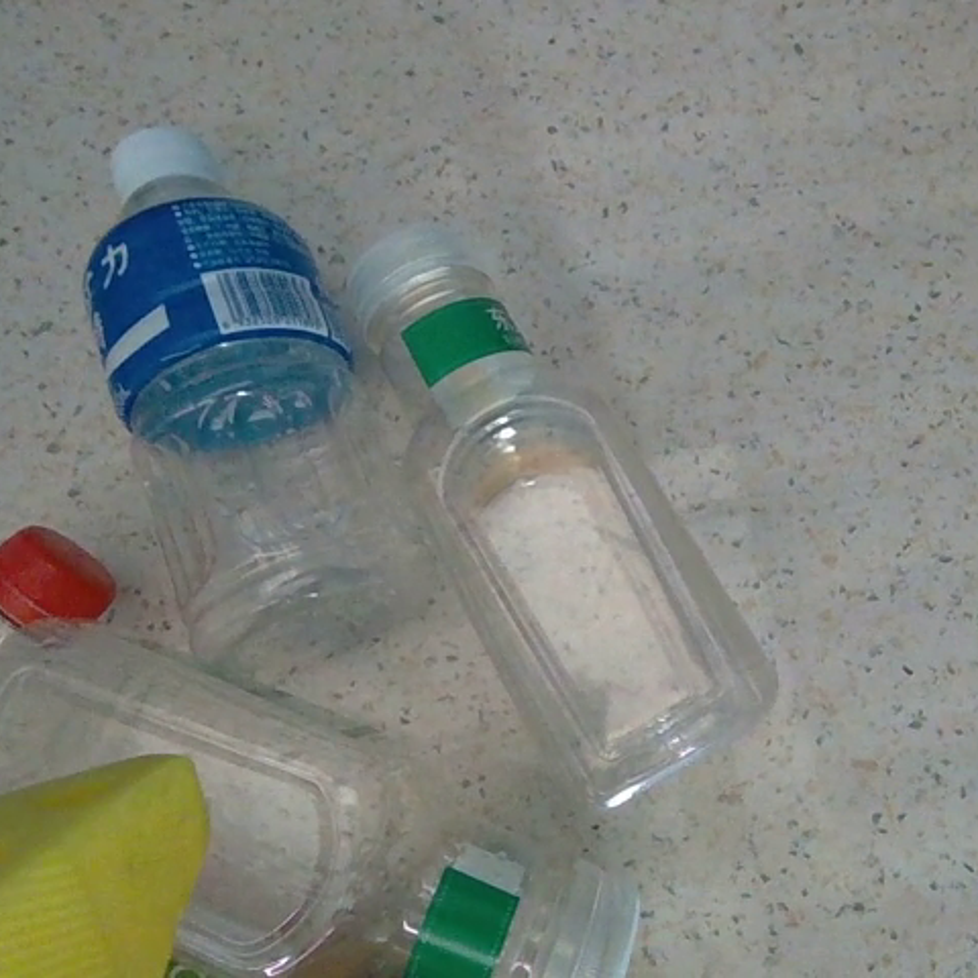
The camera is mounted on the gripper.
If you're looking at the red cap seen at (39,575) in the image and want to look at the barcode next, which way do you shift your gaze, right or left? Right
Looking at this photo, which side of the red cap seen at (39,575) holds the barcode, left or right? Right
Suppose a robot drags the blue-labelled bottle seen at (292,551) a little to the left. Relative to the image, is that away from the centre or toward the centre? Away from the centre
